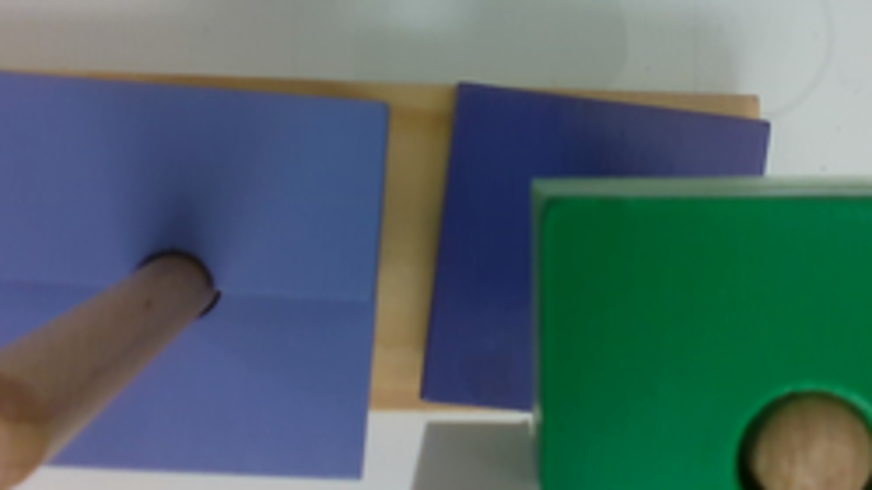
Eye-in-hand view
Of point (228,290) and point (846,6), point (228,290) is higher.
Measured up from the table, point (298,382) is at 8.0 centimetres.
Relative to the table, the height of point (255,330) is 8.1 centimetres.
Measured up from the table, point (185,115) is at 8.7 centimetres.
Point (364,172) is 8.6 centimetres above the table.
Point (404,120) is 1.6 centimetres above the table.
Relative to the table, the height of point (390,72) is 0.0 centimetres.
